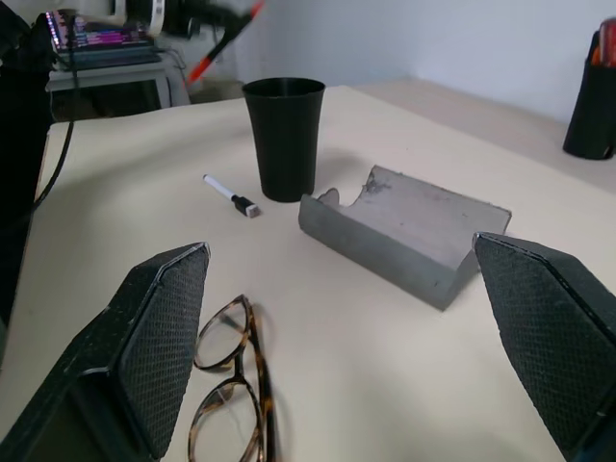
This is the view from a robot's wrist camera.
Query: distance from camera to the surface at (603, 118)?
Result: approximately 472mm
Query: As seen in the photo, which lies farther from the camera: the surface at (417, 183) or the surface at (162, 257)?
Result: the surface at (417, 183)
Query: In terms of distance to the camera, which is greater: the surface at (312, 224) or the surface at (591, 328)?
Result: the surface at (312, 224)
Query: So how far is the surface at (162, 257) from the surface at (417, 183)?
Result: approximately 340mm
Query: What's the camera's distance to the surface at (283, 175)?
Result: approximately 400mm
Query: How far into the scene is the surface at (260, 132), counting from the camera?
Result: approximately 374mm
